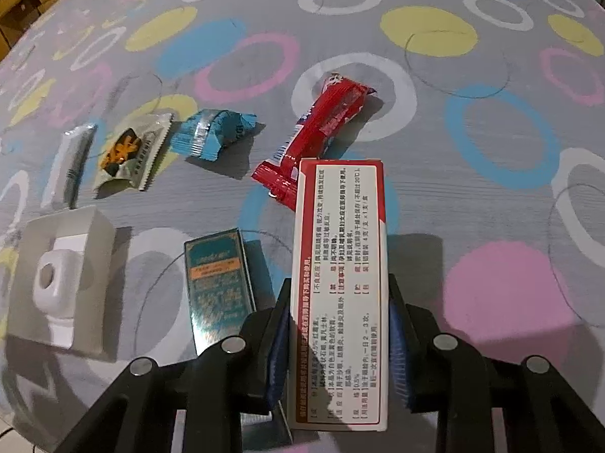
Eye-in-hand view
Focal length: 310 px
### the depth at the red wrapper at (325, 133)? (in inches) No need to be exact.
8 in from the camera.

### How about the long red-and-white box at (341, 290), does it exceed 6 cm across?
No

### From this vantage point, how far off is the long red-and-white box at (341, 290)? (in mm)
About 100 mm from the camera.

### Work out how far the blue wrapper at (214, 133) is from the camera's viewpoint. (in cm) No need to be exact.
19 cm from the camera.

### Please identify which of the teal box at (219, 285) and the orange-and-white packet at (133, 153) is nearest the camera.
The teal box is closer.

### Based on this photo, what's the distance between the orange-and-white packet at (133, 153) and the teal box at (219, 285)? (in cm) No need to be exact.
That's roughly 14 cm.

